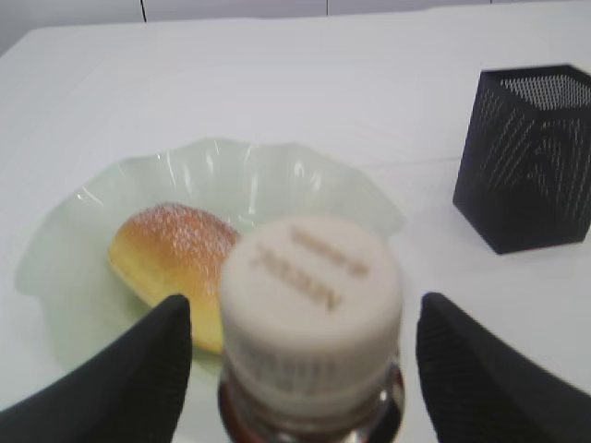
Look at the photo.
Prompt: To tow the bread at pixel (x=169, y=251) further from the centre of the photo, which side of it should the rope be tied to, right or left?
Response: left

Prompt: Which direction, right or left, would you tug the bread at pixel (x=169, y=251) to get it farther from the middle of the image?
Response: left

